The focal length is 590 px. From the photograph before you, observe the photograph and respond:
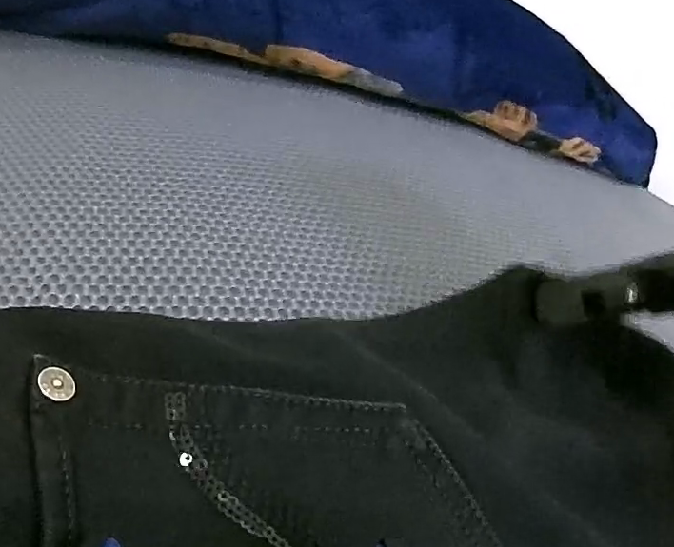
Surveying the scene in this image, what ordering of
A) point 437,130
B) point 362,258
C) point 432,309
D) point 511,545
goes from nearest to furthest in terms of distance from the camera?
1. point 511,545
2. point 432,309
3. point 362,258
4. point 437,130

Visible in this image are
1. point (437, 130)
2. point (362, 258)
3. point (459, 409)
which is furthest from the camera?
point (437, 130)

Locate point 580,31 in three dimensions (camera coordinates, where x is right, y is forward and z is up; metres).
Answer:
(0.268, 0.563, 0.270)

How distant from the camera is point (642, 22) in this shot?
566mm

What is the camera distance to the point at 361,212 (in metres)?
0.303

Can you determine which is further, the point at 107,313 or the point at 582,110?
the point at 582,110

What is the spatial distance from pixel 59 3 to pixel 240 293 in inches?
10.17

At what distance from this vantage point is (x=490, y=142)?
0.490 metres

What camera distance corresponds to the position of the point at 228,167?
28.9 cm

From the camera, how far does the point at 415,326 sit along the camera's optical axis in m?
0.220

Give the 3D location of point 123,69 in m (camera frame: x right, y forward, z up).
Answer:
(-0.129, 0.343, 0.135)

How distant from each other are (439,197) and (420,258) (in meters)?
0.077

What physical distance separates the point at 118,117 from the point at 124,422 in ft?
0.697

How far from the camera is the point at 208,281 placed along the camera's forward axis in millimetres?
220

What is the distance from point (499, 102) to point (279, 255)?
0.306m

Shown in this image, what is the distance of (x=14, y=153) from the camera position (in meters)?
0.239

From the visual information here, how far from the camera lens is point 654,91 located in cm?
63.4

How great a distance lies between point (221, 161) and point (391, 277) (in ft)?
0.339

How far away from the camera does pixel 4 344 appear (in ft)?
0.439

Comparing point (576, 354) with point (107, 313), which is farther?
point (576, 354)

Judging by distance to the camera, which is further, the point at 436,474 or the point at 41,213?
the point at 41,213

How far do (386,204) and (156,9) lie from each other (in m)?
0.195

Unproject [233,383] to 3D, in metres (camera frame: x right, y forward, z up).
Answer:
(-0.027, 0.152, -0.029)
